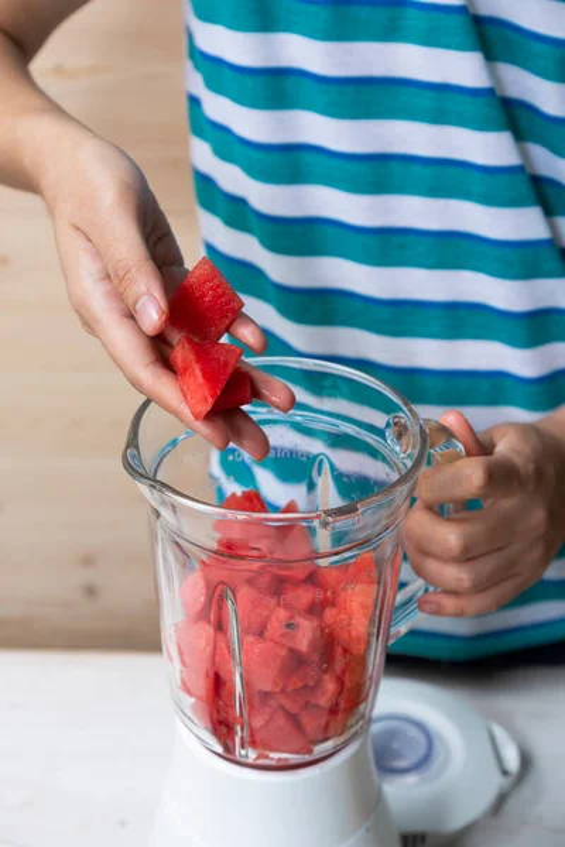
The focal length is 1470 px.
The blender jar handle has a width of 3.0 cm.
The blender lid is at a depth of 77.1 cm.
